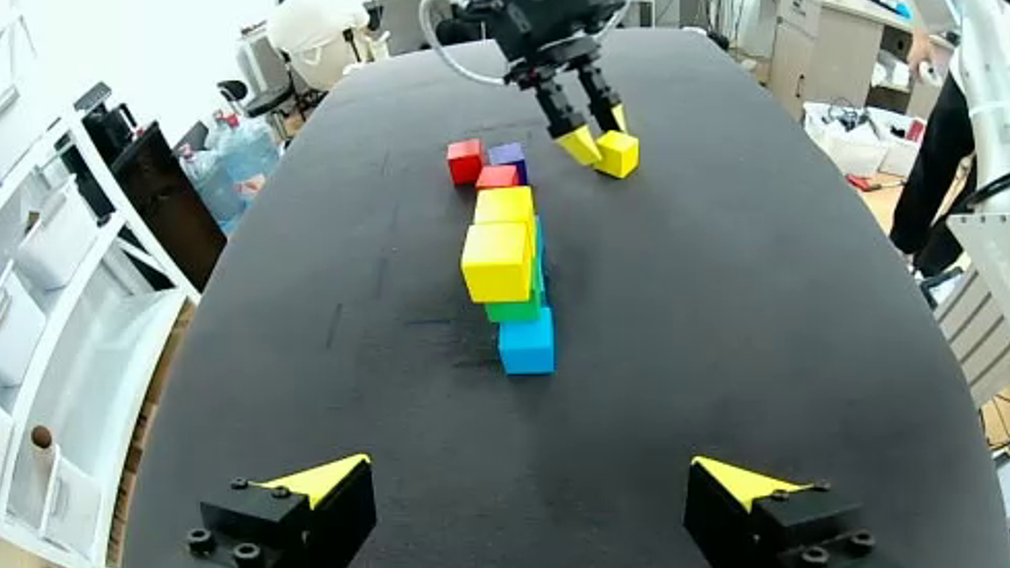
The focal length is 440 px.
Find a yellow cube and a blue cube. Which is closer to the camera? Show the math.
Yellow cube: pixel (496, 253), depth: about 21.1 cm
Blue cube: pixel (523, 341), depth: about 24.9 cm
Depths: 21.1 < 24.9
Closer to the camera: yellow cube
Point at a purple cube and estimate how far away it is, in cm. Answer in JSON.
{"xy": [511, 151], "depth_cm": 37.6}
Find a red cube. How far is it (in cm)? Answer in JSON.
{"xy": [463, 155], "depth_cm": 38.3}
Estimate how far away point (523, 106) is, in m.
0.50
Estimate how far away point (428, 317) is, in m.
0.31
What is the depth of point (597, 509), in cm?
21.2
